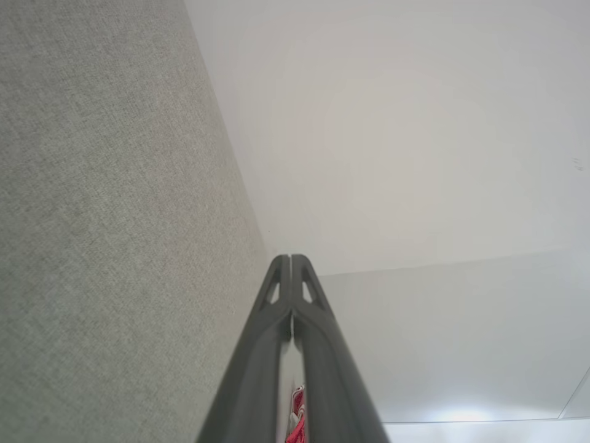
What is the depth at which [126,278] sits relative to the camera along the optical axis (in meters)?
0.18

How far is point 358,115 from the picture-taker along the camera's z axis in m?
0.55

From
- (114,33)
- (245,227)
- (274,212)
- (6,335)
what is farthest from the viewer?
(274,212)

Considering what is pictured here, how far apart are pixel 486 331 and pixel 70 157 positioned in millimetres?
968

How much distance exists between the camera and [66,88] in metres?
0.15

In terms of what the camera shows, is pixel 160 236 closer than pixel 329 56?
Yes

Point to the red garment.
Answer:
(298, 431)

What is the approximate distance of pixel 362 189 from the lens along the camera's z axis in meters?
0.65

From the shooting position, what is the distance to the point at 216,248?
295 millimetres

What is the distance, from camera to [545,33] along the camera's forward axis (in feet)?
1.43

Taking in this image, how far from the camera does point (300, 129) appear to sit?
1.960 ft

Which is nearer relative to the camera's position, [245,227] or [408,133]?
[245,227]

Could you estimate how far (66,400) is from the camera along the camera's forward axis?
0.14 m

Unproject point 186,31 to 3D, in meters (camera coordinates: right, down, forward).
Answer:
(-0.115, -0.201, 0.304)

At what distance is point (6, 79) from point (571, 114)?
2.385 feet

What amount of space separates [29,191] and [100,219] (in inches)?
1.53

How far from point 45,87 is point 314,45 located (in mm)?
459

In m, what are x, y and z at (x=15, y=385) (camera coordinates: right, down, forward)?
(-0.117, 0.069, 0.121)
